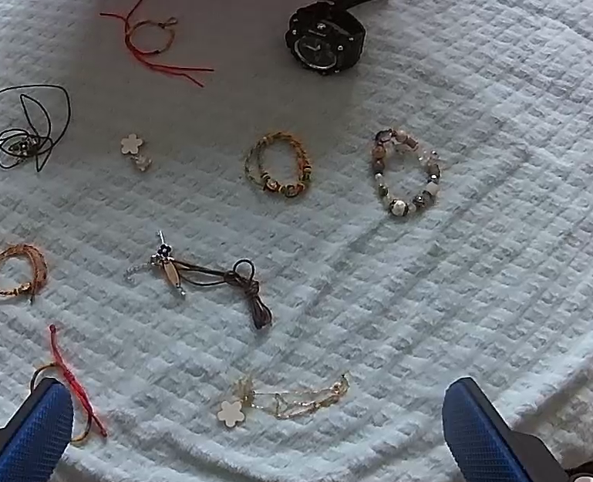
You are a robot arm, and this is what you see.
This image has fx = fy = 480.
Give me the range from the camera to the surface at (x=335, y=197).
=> The surface at (x=335, y=197) sits about 0.373 meters away.
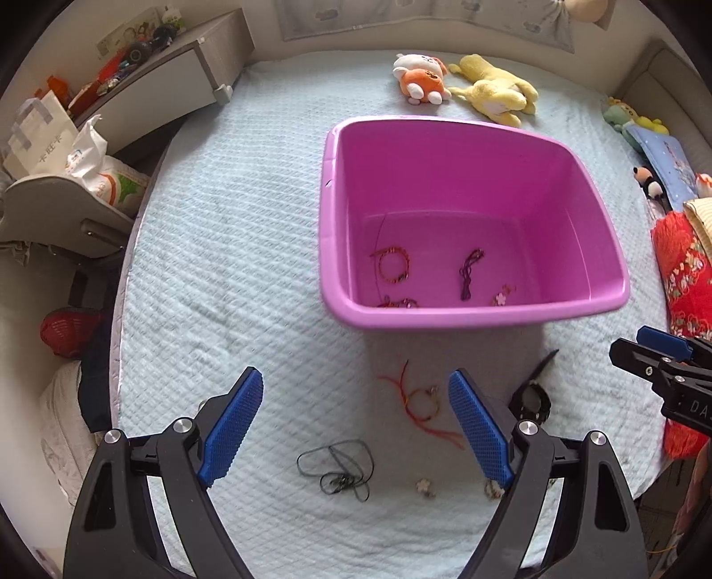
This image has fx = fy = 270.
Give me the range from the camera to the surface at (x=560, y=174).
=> The surface at (x=560, y=174) sits about 0.295 meters away.
